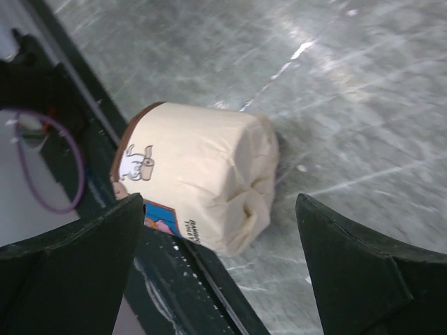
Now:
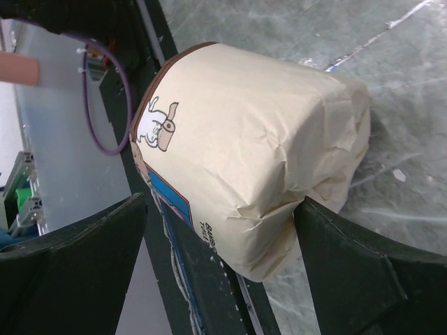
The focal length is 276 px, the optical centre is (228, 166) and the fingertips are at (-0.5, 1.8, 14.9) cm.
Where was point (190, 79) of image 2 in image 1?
[157, 128]
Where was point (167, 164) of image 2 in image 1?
[153, 188]
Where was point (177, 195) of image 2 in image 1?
[163, 208]
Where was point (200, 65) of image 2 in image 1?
[161, 118]
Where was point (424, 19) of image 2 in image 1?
[291, 72]
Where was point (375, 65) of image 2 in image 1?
[270, 102]
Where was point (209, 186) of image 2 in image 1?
[189, 192]
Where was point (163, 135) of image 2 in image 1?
[145, 169]
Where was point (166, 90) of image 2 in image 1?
[139, 138]
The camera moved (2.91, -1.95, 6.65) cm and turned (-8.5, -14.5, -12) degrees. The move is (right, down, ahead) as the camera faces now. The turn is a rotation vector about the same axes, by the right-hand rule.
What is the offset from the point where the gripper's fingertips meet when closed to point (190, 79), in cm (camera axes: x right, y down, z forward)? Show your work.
Same point in image 1: (157, 128)
Lens distortion: small
Corrected for the turn = (157, 128) rotated by (8.5, 14.5, 12) degrees = (241, 80)
Shift in x = 241 − 190 = 51 px
Pixels from centre = 241 − 228 = 13 px
Depth = (focal length × move right − pixels from centre × move ahead) ÷ shift = (276 × 2.91 − 13 × 6.65) ÷ 51 = (803.16 − 86.45) ÷ 51 = 716.71 ÷ 51 = 14.1 cm
Right of the camera = (x − centre x) × depth ÷ focal length = (190 − 228) × 14.1 ÷ 276 = -1.9 cm
Down from the camera = (y − centre y) × depth ÷ focal length = (79 − 166) × 14.1 ÷ 276 = -4.4 cm
Offset = (right, down, depth) − fingertips = (-1.9, -4.4, 14.1) − (-0.5, 1.8, 14.9) = (-1.4, -6.2, -0.8) cm
Between the fingers? no
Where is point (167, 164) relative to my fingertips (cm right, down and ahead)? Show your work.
Same point in image 1: (153, 188)
Lens distortion: small
Corrected for the turn = (153, 188) rotated by (8.5, 14.5, 12) degrees = (226, 139)
Shift in x = 226 − 167 = 59 px
Pixels from centre = 226 − 228 = -2 px
Depth = (focal length × move right − pixels from centre × move ahead) ÷ shift = (276 × 2.91 − (-2) × 6.65) ÷ 59 = (803.16 − (-13.3)) ÷ 59 = 816.46 ÷ 59 = 13.8 cm
Right of the camera = (x − centre x) × depth ÷ focal length = (167 − 228) × 13.8 ÷ 276 = -3.1 cm
Down from the camera = (y − centre y) × depth ÷ focal length = (164 − 166) × 13.8 ÷ 276 = -0.1 cm
Offset = (right, down, depth) − fingertips = (-3.1, -0.1, 13.8) − (-0.5, 1.8, 14.9) = (-2.6, -1.9, -1.1) cm
Between the fingers? no
